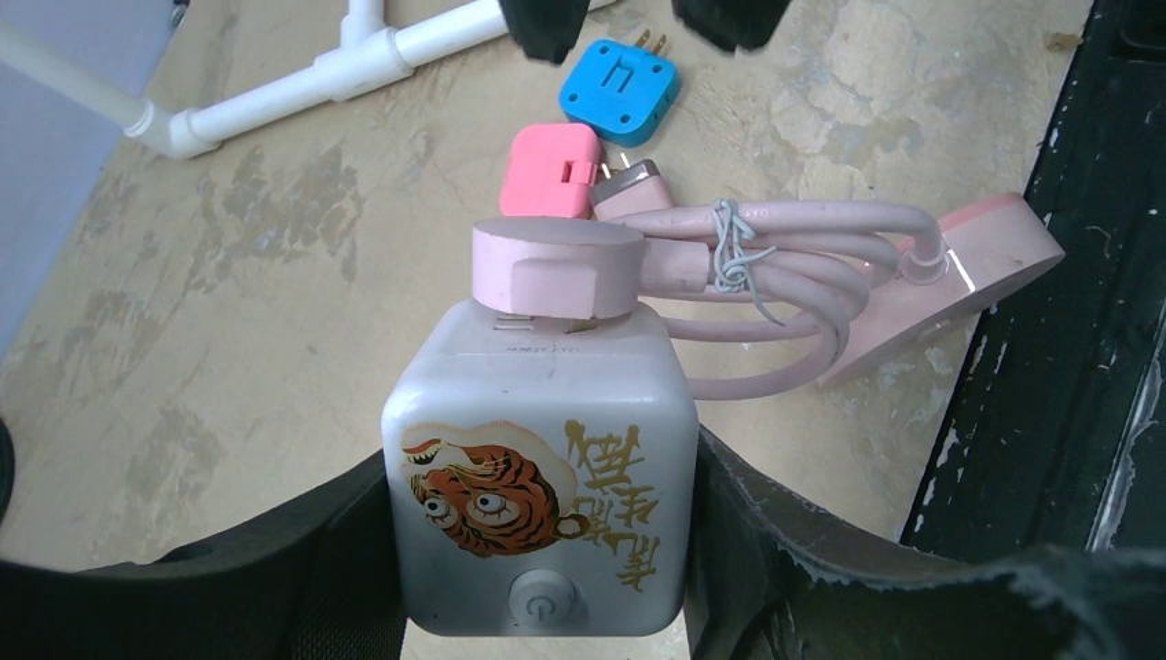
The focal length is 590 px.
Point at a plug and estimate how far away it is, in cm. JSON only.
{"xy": [620, 88], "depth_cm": 35.5}
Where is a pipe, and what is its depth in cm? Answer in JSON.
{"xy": [41, 65], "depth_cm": 39.3}
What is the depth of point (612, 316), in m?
0.118
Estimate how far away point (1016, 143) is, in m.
0.288
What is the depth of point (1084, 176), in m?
0.273
